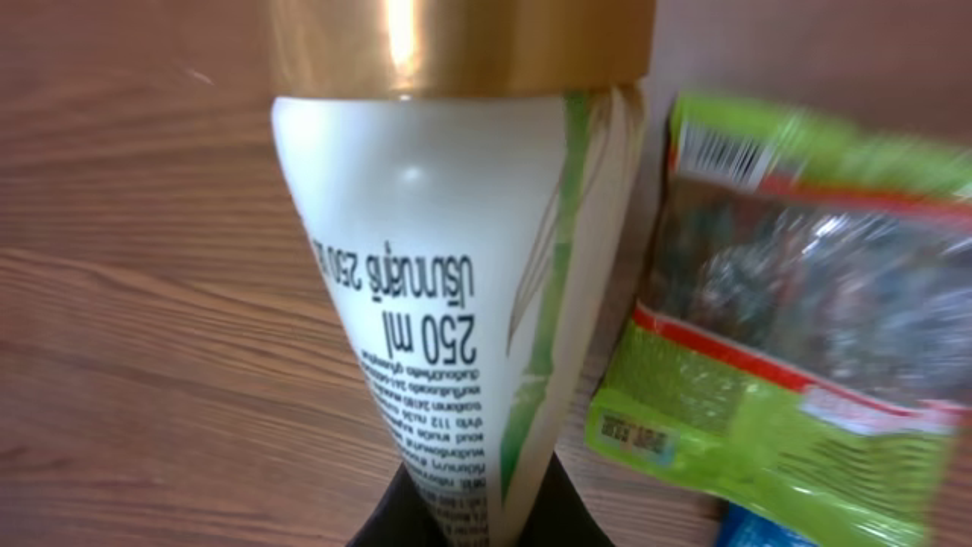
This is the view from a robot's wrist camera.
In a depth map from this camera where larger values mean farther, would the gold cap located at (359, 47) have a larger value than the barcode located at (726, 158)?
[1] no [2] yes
[1]

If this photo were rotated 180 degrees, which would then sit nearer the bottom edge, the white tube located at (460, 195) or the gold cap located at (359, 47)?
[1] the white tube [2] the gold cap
[2]

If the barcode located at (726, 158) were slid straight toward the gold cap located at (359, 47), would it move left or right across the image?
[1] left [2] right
[1]

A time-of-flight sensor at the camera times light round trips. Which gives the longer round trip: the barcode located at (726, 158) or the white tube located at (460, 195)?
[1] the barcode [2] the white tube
[1]

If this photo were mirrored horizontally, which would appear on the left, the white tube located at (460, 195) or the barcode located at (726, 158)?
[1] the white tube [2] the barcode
[2]

